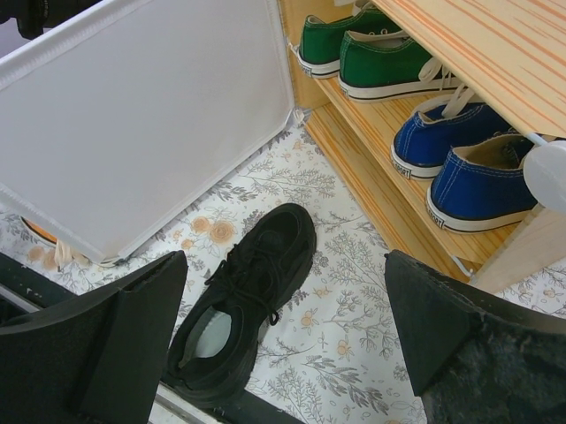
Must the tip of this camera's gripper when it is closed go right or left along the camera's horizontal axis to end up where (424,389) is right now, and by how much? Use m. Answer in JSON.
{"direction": "right", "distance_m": 0.043}

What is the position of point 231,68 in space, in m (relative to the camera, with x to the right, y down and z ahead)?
(-0.073, -0.197, 0.459)

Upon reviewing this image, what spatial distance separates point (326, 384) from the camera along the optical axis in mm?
418

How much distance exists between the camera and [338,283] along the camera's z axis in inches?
18.82

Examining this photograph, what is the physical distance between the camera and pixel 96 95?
14.23 inches

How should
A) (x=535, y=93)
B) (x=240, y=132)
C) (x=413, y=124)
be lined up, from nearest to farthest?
(x=535, y=93), (x=413, y=124), (x=240, y=132)

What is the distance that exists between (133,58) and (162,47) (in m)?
0.034

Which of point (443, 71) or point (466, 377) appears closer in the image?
point (466, 377)

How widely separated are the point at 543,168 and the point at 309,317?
1.146ft

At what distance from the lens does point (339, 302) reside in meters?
0.465

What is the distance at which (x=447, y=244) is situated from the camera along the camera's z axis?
1.054 feet

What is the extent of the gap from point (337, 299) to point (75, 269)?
419 mm

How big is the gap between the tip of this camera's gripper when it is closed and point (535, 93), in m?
0.167

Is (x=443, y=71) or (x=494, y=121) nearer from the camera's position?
(x=494, y=121)

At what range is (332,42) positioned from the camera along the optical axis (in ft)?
1.374

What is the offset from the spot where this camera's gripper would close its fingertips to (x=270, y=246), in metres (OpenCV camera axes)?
(-0.020, 0.021, 0.295)

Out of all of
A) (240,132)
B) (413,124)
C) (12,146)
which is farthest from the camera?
(240,132)

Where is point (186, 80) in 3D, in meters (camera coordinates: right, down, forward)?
(-0.123, -0.167, 0.424)

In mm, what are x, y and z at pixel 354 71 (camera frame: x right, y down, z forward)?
(80, -169, 403)

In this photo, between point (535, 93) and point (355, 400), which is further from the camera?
point (355, 400)

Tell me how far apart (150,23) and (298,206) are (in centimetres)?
27.6

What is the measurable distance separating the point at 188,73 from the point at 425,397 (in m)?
0.423

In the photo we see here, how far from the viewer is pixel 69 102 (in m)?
0.347

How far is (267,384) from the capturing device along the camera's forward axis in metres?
0.428

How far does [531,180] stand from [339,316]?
32.5 cm

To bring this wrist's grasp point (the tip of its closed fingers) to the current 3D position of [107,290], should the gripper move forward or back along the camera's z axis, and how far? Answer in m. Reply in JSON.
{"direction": "back", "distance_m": 0.050}

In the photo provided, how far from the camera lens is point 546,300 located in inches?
16.76
